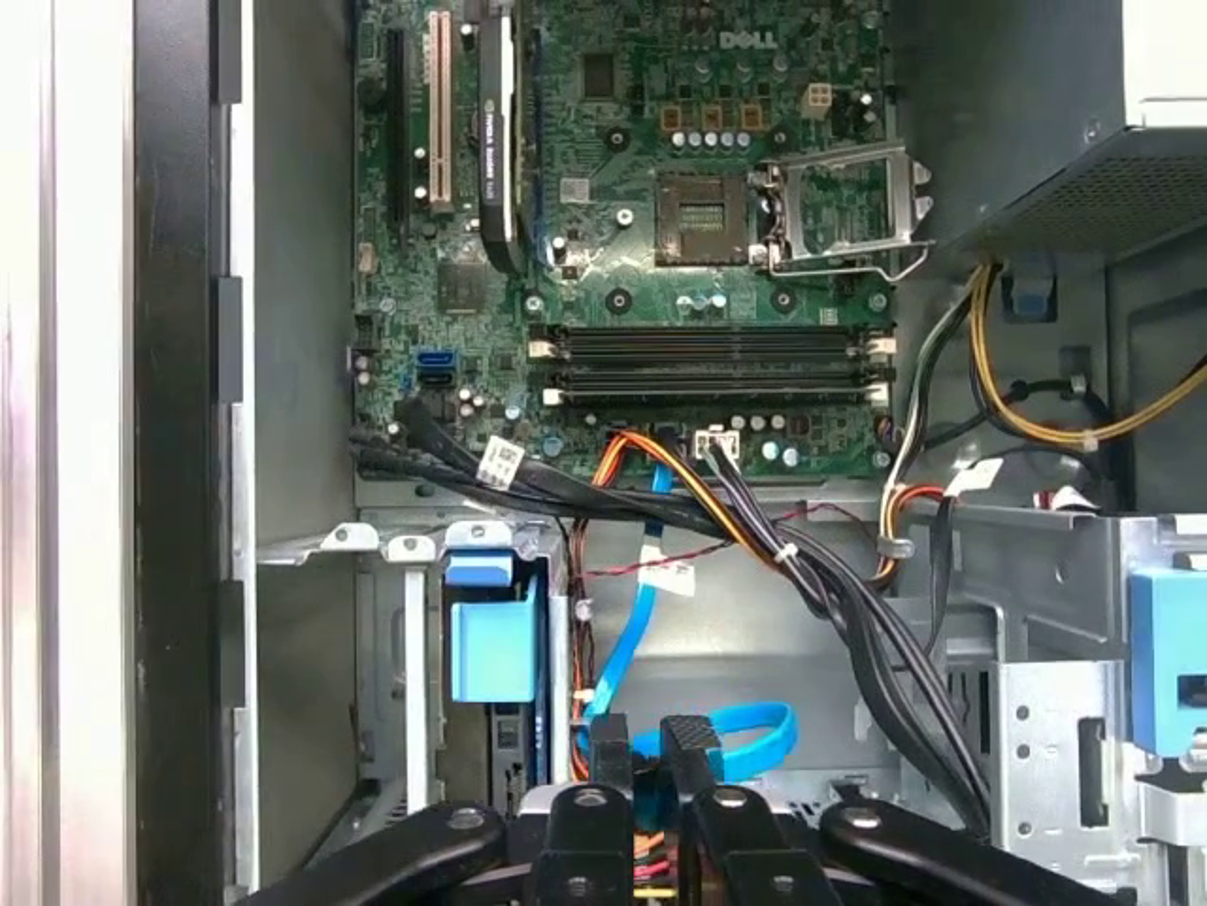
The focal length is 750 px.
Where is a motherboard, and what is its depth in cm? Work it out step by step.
Pixel: (634, 221)
Opposite edges: (357, 231), (910, 242)
Apparent size = √((910 - 357)² + (242 - 231)²) = 553 px
Actual size ≈ 24.3 cm
Depth = focal length · actual size / apparent size = 750 · 24.3 / 553 = 33.0 cm
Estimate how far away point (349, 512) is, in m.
0.34
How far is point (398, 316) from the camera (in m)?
0.34
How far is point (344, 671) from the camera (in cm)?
32.8
